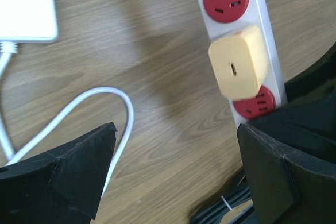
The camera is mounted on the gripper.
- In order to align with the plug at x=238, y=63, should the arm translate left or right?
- right
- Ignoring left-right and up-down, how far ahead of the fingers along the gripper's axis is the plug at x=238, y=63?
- approximately 1.1 in
